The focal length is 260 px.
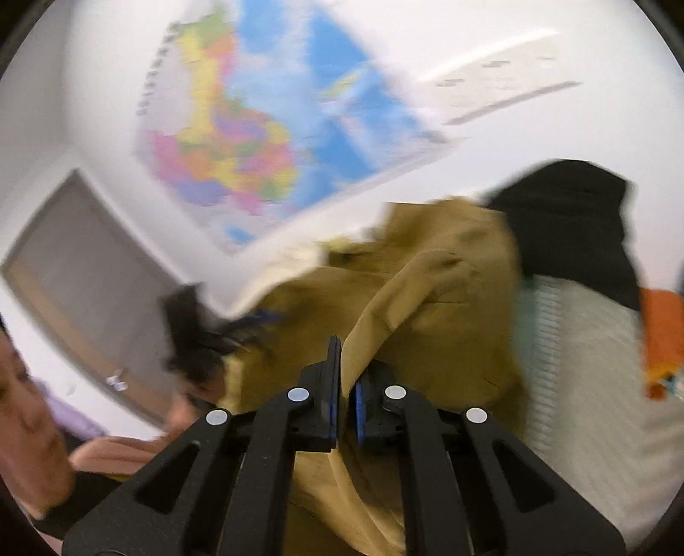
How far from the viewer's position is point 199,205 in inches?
33.14

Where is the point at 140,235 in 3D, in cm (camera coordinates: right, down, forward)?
(-132.5, -28.5, 133.1)

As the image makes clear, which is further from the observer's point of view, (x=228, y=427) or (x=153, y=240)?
(x=153, y=240)

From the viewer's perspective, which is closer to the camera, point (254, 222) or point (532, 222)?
point (532, 222)

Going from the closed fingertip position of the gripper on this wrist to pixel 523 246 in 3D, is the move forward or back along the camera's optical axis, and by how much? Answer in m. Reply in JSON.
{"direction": "forward", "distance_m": 0.149}

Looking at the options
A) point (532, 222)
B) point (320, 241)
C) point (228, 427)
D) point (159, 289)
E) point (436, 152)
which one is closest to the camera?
point (228, 427)

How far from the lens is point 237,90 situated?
0.442 m

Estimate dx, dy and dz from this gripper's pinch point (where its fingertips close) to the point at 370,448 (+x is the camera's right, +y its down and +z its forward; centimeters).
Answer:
(0.8, 1.5, -6.2)

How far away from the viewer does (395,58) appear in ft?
1.000

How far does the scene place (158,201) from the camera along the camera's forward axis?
0.948 metres

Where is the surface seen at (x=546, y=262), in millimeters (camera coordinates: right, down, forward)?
(254, -19, 253)

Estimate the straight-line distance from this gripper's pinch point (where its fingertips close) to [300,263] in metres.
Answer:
0.526

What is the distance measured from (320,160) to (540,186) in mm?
431

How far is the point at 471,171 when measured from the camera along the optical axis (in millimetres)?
407

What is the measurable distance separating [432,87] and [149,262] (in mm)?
1760

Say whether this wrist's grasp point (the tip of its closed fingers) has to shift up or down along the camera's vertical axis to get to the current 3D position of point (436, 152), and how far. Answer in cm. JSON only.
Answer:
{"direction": "up", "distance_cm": 26.3}

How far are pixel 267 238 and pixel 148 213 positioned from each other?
0.855 metres

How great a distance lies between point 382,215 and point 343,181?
11.4 centimetres

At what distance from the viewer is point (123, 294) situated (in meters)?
1.218

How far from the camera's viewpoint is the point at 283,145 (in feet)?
1.726

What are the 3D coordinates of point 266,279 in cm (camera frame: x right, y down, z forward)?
(-18.6, 0.4, 62.8)

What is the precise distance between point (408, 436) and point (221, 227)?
3.207 ft

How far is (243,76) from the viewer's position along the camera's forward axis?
410mm

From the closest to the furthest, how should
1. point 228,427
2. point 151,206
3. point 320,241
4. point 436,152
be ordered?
point 228,427
point 436,152
point 320,241
point 151,206

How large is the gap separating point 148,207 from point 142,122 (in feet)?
1.829

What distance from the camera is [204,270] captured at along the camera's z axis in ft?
4.184

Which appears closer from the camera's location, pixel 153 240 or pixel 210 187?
pixel 210 187
